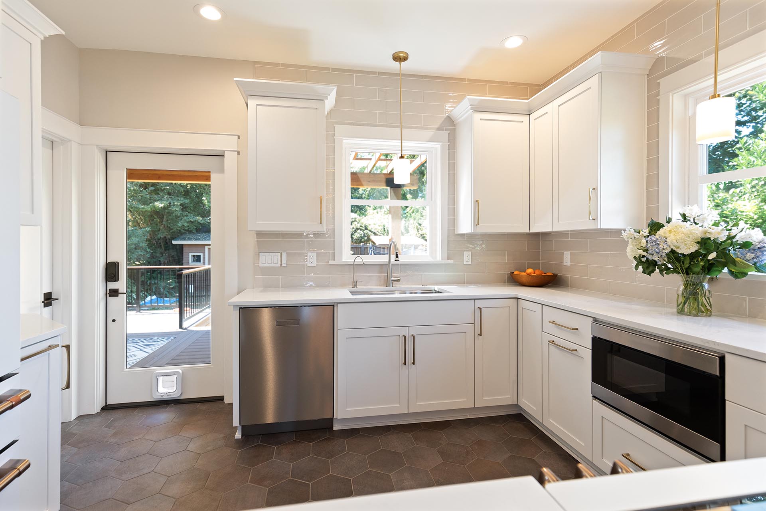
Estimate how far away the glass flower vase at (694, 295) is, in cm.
182.9
